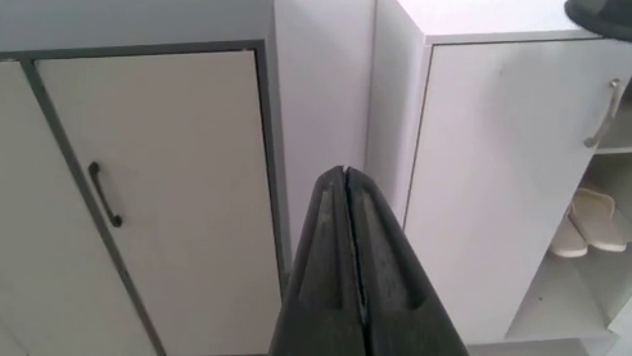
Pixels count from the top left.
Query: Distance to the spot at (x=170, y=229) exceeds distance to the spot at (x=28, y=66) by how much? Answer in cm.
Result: Roughly 14.7 centimeters
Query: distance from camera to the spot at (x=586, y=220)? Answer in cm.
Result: Roughly 76.0 centimeters
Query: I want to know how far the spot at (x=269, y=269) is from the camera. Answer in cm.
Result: Roughly 64.4 centimeters
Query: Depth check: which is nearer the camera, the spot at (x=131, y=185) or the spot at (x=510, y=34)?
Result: The spot at (x=510, y=34)
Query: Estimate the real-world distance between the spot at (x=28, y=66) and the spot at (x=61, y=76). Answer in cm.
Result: Roughly 3.1 centimeters
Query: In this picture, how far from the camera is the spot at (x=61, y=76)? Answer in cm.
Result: Roughly 44.4 centimeters
